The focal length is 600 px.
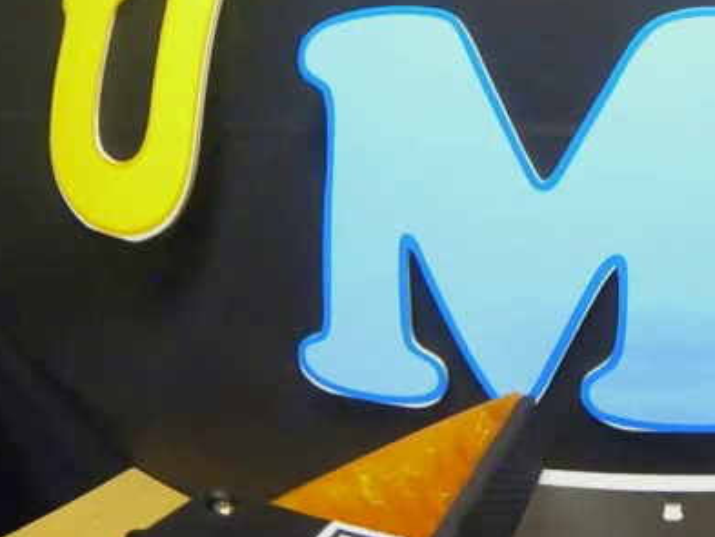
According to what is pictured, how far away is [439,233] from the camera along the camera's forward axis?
35.3 centimetres

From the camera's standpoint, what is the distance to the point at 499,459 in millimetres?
123

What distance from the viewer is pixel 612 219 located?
0.30 m

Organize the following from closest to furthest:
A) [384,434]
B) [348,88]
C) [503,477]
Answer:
[503,477], [348,88], [384,434]

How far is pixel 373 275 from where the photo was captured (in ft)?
1.26

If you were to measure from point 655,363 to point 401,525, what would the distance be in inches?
10.32

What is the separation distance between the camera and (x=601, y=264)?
0.30 metres

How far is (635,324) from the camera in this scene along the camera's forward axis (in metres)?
0.30

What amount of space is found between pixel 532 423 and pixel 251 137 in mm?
348

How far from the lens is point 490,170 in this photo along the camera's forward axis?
328 mm

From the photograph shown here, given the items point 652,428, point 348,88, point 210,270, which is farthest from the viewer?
point 210,270

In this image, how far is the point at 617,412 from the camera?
0.33m

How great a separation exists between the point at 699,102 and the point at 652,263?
10.7 centimetres

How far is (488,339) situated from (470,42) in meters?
0.20

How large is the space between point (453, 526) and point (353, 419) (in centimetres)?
36.6

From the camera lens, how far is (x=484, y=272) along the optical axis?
342mm

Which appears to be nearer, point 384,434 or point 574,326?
point 574,326

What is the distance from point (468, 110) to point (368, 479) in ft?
0.88

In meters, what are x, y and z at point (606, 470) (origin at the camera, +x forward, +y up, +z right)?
(0.344, -0.157, 0.145)

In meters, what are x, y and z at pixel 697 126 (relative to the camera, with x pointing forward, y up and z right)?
(0.262, 0.086, 0.180)

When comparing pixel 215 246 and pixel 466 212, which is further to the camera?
pixel 215 246

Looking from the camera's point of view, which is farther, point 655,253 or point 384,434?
point 384,434

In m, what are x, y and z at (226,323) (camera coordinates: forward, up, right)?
(0.496, -0.055, -0.118)
